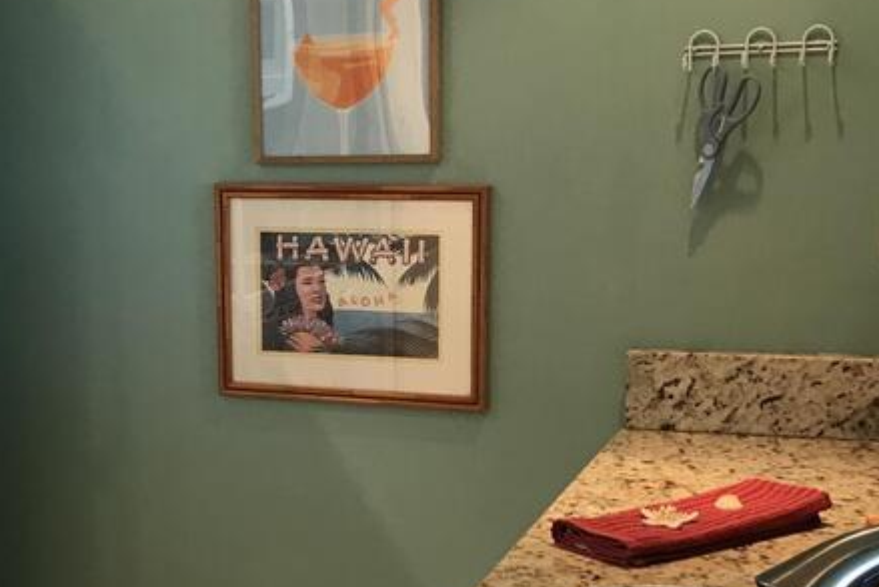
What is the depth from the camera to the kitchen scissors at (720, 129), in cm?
223.5
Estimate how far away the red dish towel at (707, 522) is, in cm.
182.2
